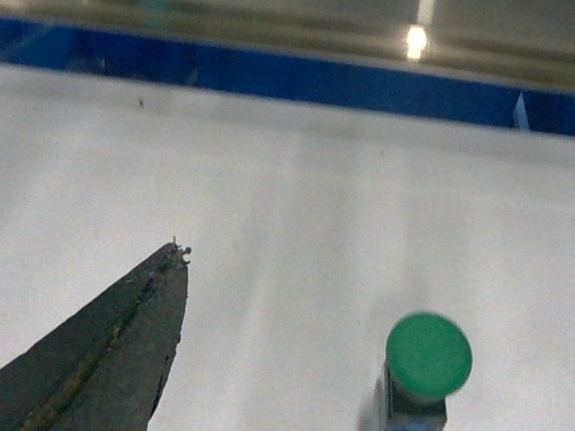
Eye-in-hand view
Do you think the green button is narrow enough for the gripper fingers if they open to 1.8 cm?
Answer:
no
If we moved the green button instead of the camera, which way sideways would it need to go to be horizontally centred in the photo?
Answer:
left
